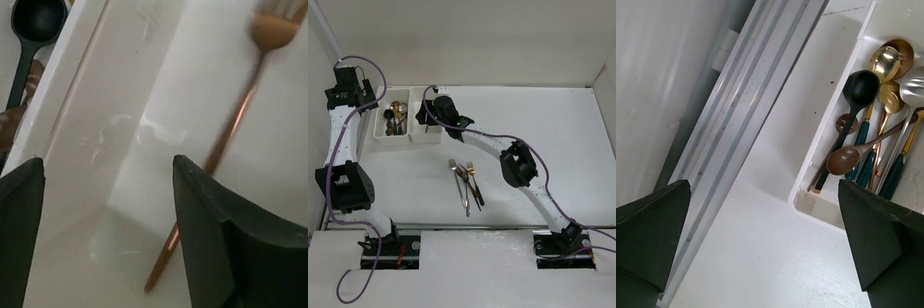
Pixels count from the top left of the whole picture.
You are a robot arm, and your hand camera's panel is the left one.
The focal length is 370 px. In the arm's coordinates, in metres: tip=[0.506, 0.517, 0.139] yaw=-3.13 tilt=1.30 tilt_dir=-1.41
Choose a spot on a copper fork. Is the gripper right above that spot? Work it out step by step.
Copper fork: at (254, 78)
Spot straight below the gripper: (187, 197)
Gap right in the image ≈ 0.051 m
Gap up in the image ≈ 0.065 m
Image right, in the arm's axes = (cos(yaw), sin(yaw)) = (cos(-3.13), sin(-3.13)) = (-1.000, -0.012)
Image up, in the arm's axes = (-sin(yaw), cos(yaw)) = (0.012, -1.000)
Move = gap right × image right + gap up × image up = 0.051 × (-1.000, -0.012) + 0.065 × (0.012, -1.000) = (-0.050, -0.066) m
Goal = tip + move = (0.506, 0.517) + (-0.050, -0.066) = (0.456, 0.451) m
Length of the move = √((-0.050)² + (-0.066)²) = 0.083 m
Lined up (within 0.02 m)? 0.083 ≥ 0.02, so no
